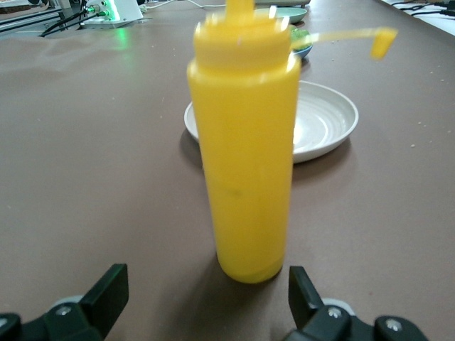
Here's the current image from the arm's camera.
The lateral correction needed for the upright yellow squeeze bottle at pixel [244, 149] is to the right.
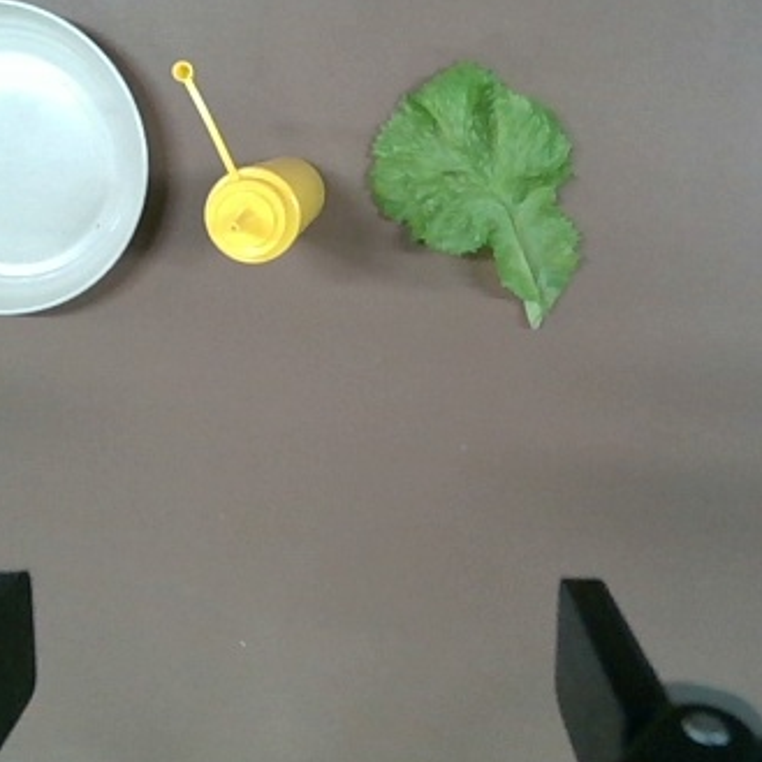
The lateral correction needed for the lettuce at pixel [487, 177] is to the right.
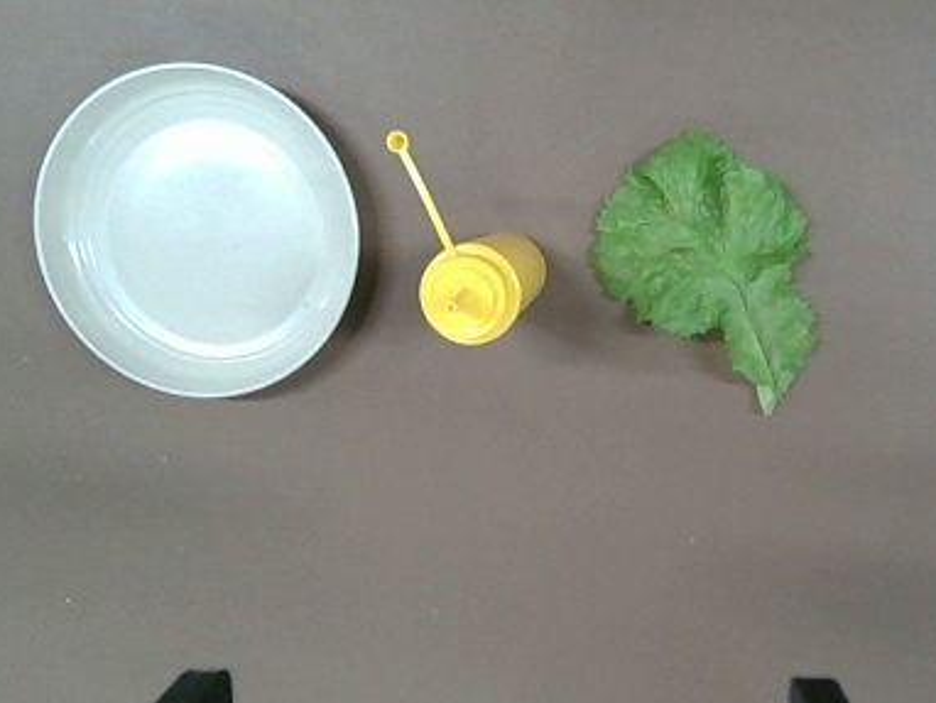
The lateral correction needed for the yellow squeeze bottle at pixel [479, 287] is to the left.
